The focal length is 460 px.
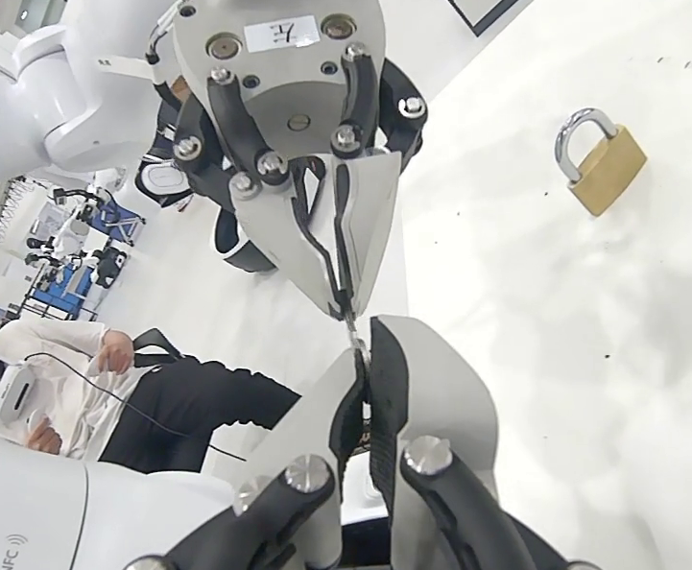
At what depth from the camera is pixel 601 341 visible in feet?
0.824

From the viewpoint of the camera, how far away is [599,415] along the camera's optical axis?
0.231 m

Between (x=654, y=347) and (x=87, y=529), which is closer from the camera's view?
(x=654, y=347)

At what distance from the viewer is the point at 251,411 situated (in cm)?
115.5

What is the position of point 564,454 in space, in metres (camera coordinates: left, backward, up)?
(-0.119, -0.235, -0.090)

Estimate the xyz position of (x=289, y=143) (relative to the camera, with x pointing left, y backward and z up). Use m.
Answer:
(0.020, -0.180, 0.053)

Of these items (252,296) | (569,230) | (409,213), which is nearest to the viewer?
(569,230)

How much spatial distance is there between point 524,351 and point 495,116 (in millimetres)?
246

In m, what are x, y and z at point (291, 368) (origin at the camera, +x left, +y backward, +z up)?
(0.224, -1.960, -0.358)

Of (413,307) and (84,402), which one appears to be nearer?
(413,307)

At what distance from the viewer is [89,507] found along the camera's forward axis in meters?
0.344

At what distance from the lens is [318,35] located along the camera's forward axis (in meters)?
0.165

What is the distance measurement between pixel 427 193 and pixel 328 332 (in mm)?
1427

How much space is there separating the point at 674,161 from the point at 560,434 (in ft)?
0.562

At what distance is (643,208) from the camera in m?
0.272

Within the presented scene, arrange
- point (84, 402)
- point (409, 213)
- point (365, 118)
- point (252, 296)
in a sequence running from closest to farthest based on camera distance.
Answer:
point (365, 118) → point (409, 213) → point (84, 402) → point (252, 296)

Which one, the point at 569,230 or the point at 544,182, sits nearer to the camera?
the point at 569,230

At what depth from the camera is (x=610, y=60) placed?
353mm

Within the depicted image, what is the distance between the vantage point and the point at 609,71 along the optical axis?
347mm

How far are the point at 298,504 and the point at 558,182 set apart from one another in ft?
1.070

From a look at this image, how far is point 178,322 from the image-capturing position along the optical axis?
3.522 metres

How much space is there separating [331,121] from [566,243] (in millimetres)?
202

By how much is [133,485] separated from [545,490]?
0.345m
